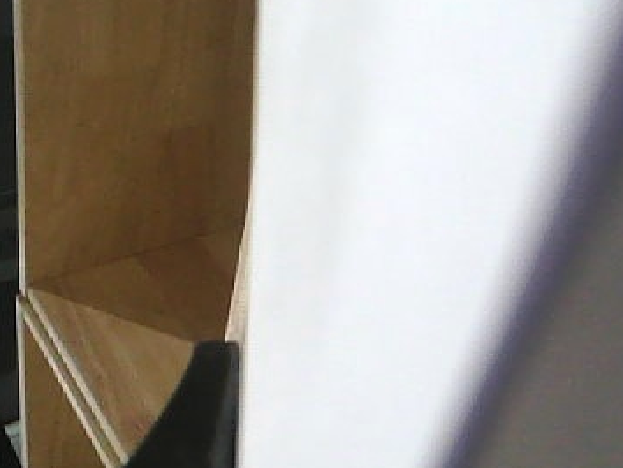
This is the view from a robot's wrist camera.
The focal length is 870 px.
[request] Give a pixel on a wooden side panel, and its distance along the optical axis in inches. Write "none" for anything that's not in the picture.
[reply] (131, 55), 25 inches
[request] Point (345, 2) is how far from the camera? (Unit: inches) No need to be exact. Digits only.
[reply] 2
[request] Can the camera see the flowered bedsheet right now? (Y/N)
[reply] N
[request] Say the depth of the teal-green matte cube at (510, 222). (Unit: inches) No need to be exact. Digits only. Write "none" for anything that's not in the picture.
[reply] none
